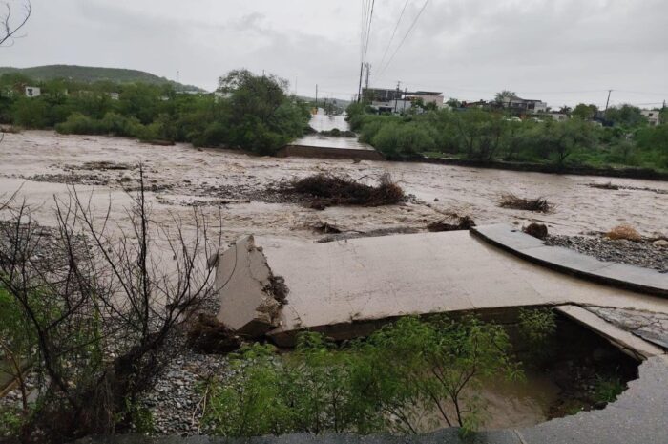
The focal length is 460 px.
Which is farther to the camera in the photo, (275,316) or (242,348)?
(275,316)

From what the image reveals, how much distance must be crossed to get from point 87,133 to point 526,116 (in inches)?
1548

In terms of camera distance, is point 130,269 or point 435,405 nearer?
point 130,269

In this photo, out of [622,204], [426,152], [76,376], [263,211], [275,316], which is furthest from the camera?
[426,152]

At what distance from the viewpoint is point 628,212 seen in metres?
17.0

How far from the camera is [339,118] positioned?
75.6 meters

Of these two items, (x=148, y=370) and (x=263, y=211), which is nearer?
(x=148, y=370)

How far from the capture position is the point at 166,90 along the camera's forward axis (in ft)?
156

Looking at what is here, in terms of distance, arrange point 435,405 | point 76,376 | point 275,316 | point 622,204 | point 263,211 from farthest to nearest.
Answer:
1. point 622,204
2. point 263,211
3. point 275,316
4. point 435,405
5. point 76,376

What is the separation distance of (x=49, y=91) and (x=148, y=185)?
3536 cm

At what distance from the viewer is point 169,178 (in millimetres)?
17984

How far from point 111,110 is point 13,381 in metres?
40.2

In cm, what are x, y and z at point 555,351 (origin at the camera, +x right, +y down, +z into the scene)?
(241, 141, 501)

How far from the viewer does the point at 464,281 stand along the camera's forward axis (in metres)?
5.98

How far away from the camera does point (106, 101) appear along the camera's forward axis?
39.5 m

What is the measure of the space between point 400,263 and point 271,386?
4.04m

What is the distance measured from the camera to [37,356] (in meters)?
2.82

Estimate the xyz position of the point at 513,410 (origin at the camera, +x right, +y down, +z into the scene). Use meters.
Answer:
(1.71, 1.78, 4.38)

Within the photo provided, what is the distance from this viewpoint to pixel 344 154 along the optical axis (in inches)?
1171

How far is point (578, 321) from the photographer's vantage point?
16.3ft

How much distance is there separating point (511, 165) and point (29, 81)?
52765 mm

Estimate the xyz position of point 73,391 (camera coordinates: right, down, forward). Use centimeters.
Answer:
(-153, 100, 271)

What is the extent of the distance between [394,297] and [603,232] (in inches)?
381
